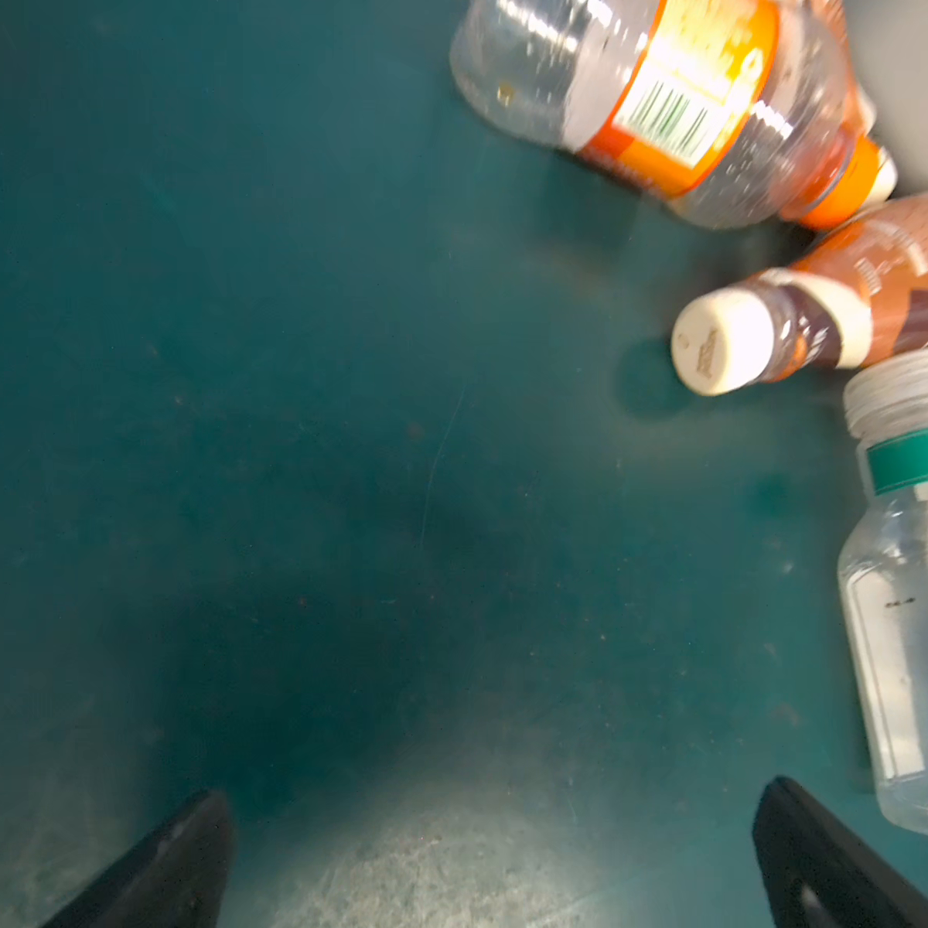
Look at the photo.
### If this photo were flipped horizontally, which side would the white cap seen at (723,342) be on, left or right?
left

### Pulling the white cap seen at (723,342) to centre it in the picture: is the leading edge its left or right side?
left

